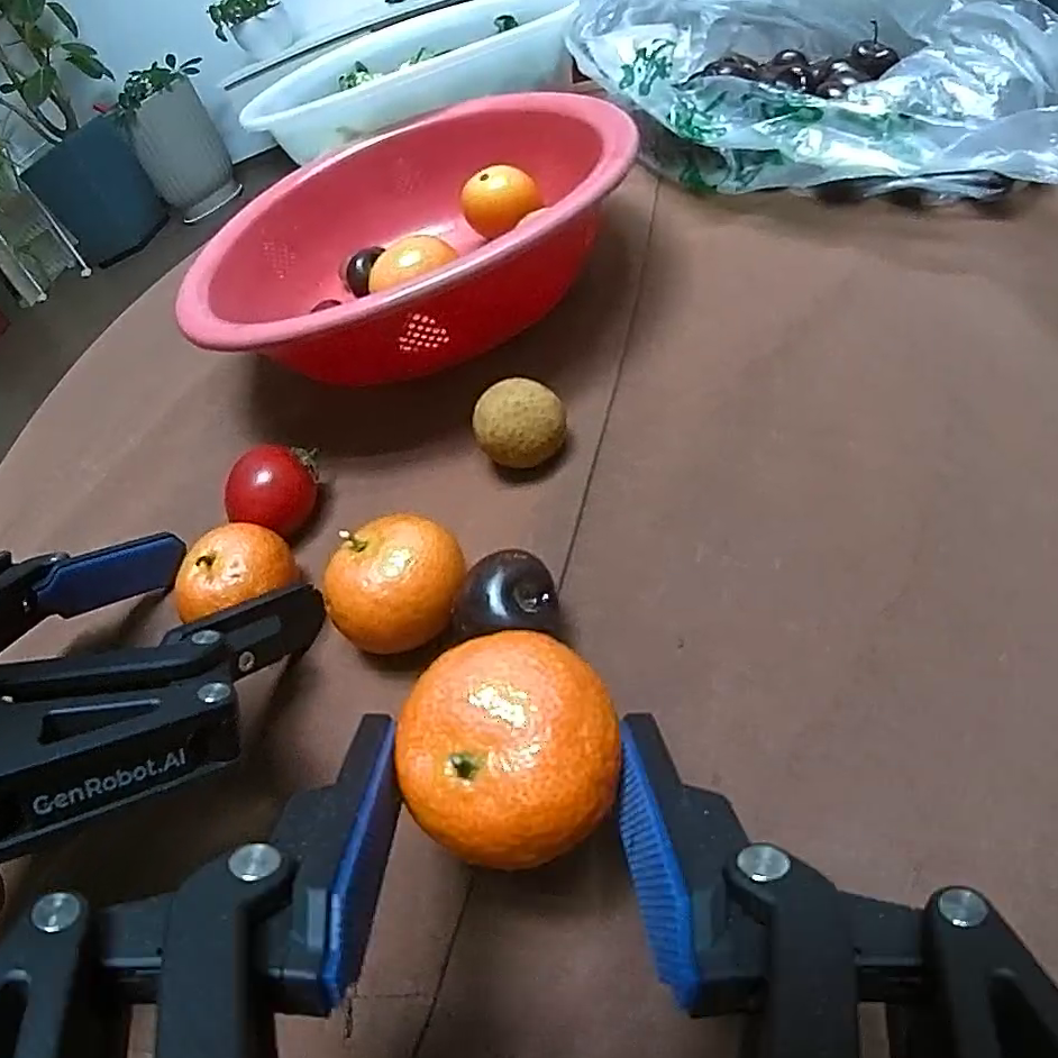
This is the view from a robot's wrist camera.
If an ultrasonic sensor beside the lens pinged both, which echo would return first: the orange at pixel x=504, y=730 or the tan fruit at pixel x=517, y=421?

The orange.

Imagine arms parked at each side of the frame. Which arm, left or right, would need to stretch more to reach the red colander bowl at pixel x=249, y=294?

Right.

